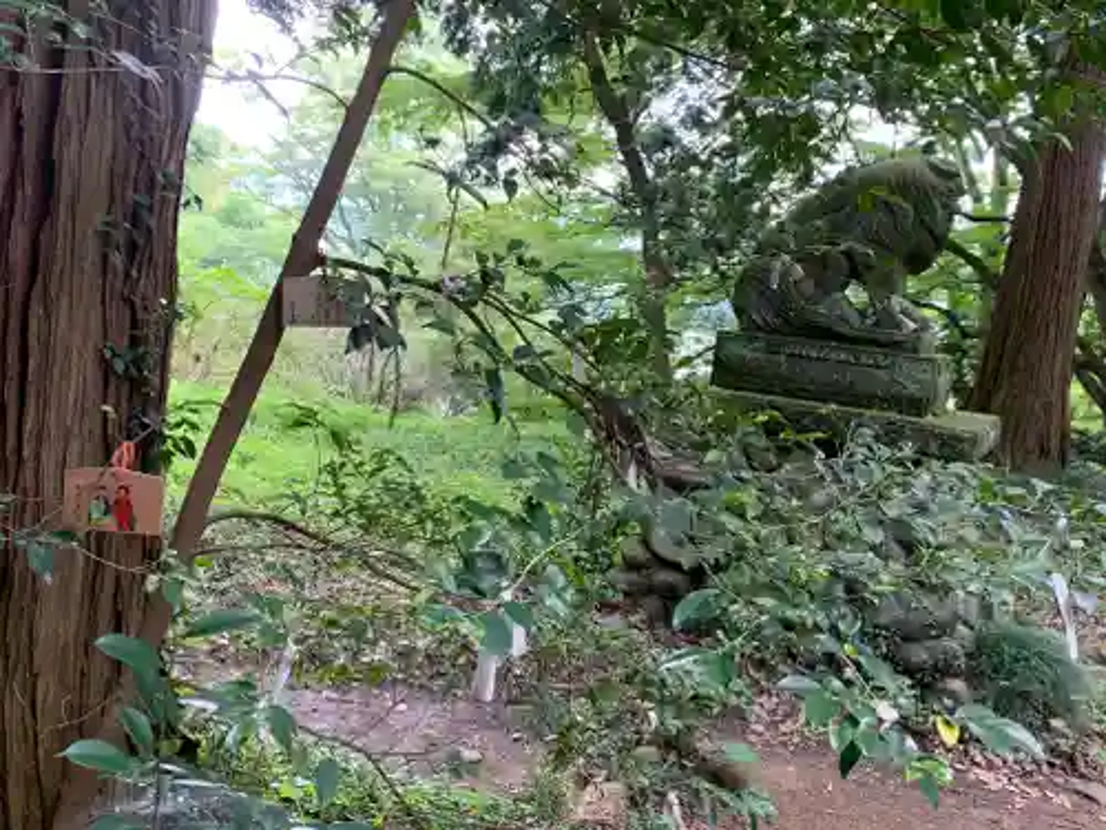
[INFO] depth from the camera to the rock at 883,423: 479 cm
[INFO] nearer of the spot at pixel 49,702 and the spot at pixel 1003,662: The spot at pixel 49,702
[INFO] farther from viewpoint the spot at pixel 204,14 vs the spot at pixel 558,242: The spot at pixel 558,242
